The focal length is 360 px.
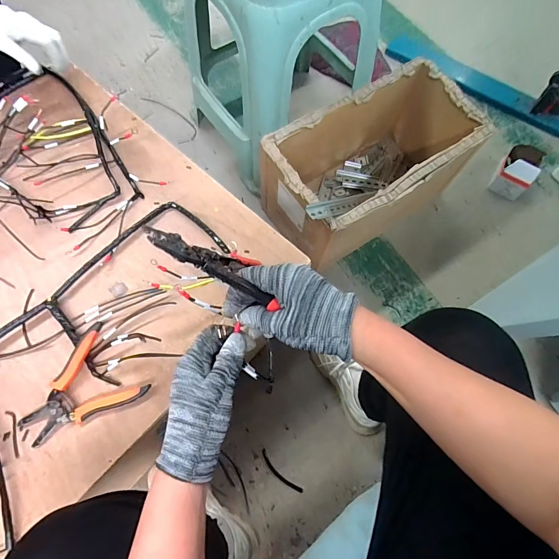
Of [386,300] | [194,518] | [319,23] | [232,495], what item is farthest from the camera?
[386,300]

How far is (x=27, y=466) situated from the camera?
0.463 metres

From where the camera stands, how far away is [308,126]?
73.6 cm

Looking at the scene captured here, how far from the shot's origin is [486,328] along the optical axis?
1.322 ft

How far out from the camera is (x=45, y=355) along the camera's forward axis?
20.20 inches

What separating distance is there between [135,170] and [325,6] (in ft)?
1.434

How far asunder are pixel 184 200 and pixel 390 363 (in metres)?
0.450

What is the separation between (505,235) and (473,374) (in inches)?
31.57

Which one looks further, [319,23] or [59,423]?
[319,23]

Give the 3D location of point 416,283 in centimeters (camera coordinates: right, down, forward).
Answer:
(33.9, 1.0, 89.4)

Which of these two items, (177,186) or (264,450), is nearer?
(177,186)

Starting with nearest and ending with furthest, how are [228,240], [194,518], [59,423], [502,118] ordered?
[194,518], [59,423], [228,240], [502,118]

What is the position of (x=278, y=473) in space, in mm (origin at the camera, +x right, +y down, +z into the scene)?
(-1, 394, 732)

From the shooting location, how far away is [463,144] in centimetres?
73.5

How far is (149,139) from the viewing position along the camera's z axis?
649mm

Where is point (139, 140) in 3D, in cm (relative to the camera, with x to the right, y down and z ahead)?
(-25.1, -24.8, 64.5)

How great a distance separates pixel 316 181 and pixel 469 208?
42.4 cm

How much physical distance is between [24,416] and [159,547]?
0.325 metres

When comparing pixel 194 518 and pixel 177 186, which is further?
pixel 177 186

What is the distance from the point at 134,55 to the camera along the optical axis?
113.2 centimetres

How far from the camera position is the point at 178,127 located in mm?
1023

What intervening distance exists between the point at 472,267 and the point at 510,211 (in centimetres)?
19.7

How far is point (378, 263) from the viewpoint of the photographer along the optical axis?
0.915 metres
